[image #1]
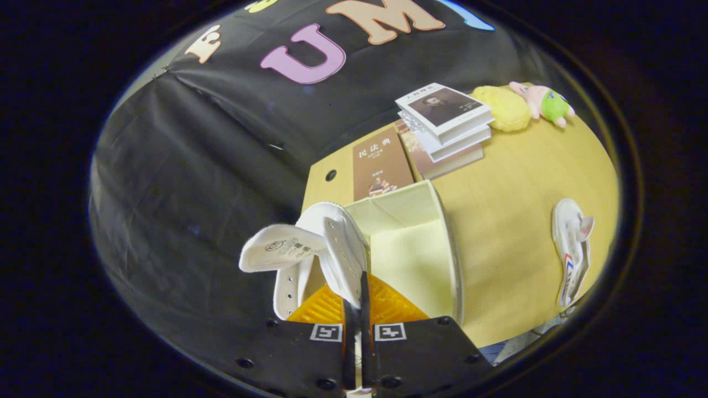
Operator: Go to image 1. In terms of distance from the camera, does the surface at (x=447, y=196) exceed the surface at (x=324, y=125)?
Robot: No.
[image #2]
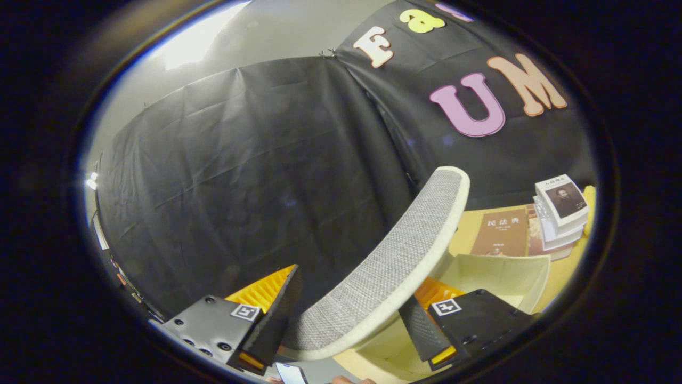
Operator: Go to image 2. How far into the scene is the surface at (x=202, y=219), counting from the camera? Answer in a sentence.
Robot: It's roughly 48.9 centimeters from the lens.
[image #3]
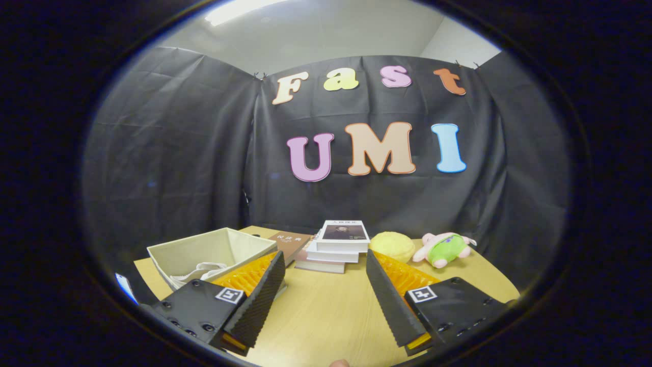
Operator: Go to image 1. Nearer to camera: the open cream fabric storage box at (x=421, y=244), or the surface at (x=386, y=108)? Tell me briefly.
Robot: Going with the open cream fabric storage box at (x=421, y=244).
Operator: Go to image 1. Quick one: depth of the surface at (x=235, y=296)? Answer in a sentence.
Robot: It's 48.7 centimeters away.
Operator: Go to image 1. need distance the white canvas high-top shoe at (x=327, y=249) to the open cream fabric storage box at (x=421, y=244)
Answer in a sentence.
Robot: It's about 26.0 centimeters.
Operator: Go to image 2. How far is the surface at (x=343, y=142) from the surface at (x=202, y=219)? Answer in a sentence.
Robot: The distance is about 73.8 centimeters.
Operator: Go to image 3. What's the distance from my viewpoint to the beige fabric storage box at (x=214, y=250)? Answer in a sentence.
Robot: It's about 35.4 centimeters away.
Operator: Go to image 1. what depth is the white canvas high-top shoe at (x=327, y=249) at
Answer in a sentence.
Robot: That's 12.1 centimeters.
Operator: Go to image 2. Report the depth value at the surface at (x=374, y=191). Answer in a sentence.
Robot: Its depth is about 88.8 centimeters.
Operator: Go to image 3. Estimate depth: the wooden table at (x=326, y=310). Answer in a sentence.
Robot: I'd say 28.4 centimeters.
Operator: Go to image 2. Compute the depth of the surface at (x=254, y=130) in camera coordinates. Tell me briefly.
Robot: Roughly 63.0 centimeters from the viewpoint.
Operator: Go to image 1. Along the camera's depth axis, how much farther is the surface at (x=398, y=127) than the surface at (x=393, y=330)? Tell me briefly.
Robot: Around 47.6 centimeters, I think.
